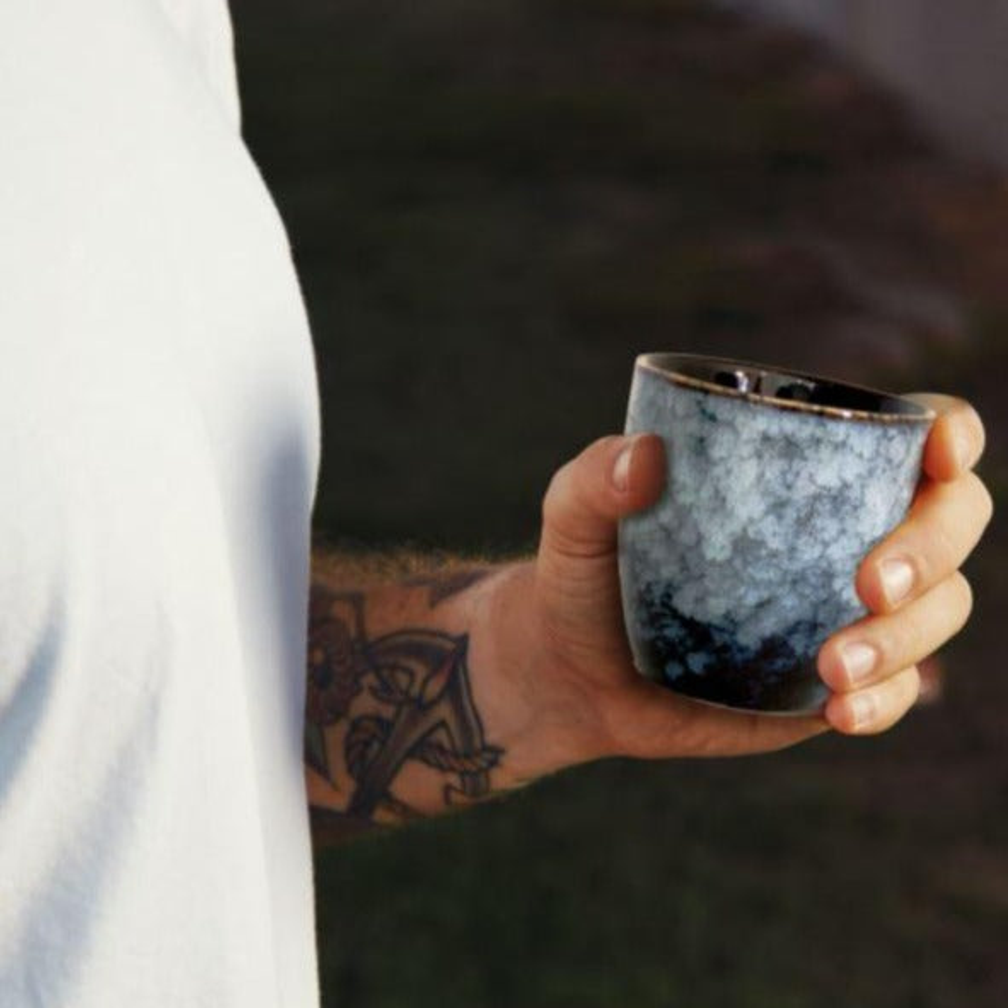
In reality, the flecked blue ceramic cup at (756, 524) is 0.090 m wide.
The distance between the camera and the flecked blue ceramic cup at (756, 524) comes out to 0.810 m.
